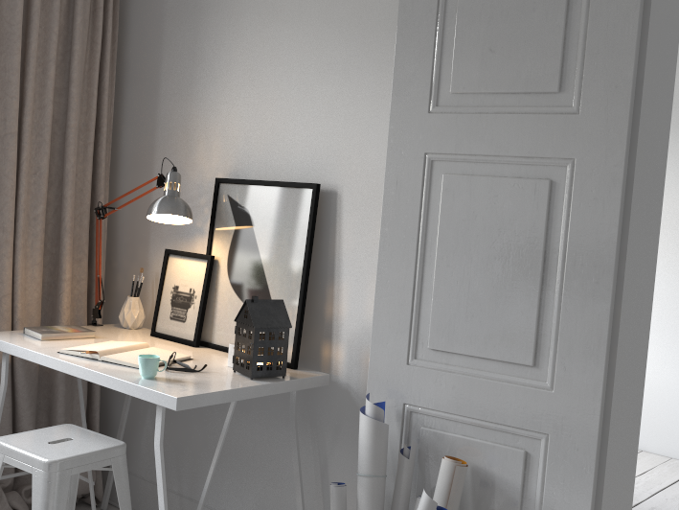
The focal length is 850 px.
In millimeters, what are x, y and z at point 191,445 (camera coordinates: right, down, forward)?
(-570, 730, 3243)

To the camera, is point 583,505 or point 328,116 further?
point 328,116

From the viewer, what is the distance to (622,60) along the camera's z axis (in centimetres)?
214

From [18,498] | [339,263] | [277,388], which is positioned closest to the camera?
[277,388]

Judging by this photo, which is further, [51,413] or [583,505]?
[51,413]

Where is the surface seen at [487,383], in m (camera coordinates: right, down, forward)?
(0.40, 0.35, 2.33)

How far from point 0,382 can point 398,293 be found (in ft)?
5.46

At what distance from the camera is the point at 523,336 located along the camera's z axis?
7.47 ft

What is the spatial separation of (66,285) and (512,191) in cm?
187

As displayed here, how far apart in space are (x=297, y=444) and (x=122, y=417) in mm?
945

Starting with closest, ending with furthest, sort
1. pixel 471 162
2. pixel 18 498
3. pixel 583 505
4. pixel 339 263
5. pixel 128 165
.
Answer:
1. pixel 583 505
2. pixel 471 162
3. pixel 339 263
4. pixel 18 498
5. pixel 128 165

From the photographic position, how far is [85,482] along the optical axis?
340cm

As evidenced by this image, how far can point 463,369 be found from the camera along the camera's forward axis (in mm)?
2365

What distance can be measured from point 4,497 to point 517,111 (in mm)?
2340

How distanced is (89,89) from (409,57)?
61.6 inches

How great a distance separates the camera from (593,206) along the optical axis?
2183mm

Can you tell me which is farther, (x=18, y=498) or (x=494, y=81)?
(x=18, y=498)

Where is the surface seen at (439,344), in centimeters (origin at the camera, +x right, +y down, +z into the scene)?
(28, 25, 240)

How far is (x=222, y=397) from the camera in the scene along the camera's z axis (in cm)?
239

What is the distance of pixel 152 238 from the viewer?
3.40 m

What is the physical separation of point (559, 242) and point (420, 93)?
0.57m

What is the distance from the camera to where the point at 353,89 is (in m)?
2.75

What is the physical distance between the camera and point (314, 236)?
286 cm
